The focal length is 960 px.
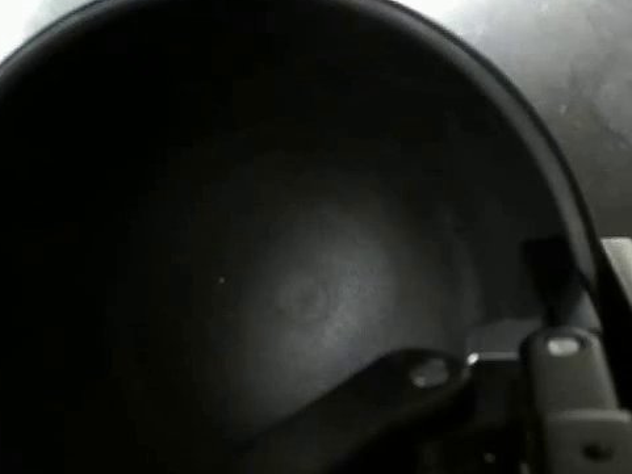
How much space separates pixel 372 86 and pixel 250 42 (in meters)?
0.026

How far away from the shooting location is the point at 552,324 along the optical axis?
138 mm

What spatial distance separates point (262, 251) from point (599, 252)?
94mm

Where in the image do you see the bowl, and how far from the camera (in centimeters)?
(217,172), 22.1 centimeters

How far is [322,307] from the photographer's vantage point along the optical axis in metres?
0.226

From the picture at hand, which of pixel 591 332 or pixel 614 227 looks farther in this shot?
pixel 614 227

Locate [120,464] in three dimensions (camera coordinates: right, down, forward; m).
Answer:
(-0.042, 0.049, 0.215)

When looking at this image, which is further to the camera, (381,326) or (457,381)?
(381,326)

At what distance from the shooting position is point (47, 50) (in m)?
0.177

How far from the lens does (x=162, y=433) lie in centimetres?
22.4

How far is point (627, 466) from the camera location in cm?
9.4

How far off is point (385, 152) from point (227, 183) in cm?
3.7

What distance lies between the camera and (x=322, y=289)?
226mm

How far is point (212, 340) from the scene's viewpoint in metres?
0.228

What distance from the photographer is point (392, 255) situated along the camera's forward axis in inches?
8.72

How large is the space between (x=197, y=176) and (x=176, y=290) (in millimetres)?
27

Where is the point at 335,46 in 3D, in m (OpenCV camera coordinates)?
(0.004, -0.037, 0.188)

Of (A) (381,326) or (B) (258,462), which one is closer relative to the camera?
(B) (258,462)
